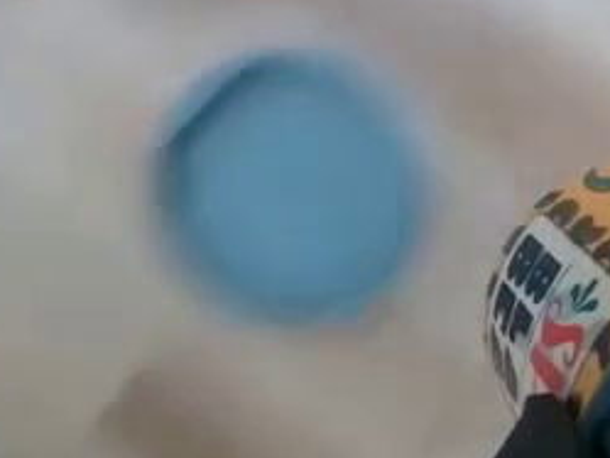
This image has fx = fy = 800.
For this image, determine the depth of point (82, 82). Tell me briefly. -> The range from the camera to point (82, 82) is 22.8 centimeters.
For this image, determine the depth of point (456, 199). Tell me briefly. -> The range from the camera to point (456, 199) is 21.5 centimeters.
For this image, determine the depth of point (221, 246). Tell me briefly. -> The range from the camera to point (221, 246) is 22.4 centimeters.
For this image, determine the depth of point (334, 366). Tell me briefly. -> The range from the camera to point (334, 366) is 22.3 centimeters.
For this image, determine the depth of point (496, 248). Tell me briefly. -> The range from the camera to point (496, 248) is 21.4 centimeters.
